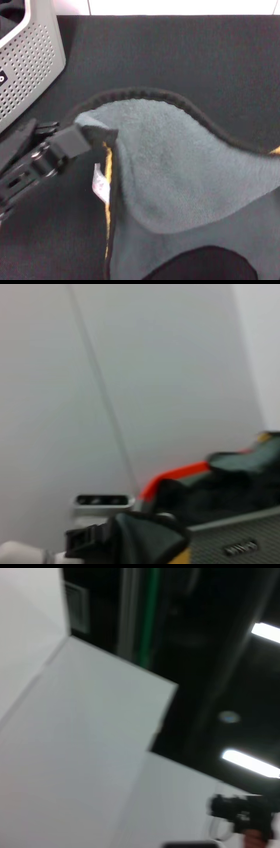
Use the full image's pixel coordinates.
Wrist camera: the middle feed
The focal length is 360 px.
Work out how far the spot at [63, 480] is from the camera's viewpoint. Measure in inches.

About 33.1 inches from the camera.

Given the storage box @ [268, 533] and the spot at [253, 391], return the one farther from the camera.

The spot at [253, 391] is further.

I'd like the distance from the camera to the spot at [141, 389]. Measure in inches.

Its depth is about 34.5 inches.

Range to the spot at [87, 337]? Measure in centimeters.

Depth: 83.4 centimeters.

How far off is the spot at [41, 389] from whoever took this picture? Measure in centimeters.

Around 81.4 centimeters.

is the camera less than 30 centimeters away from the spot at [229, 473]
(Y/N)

N

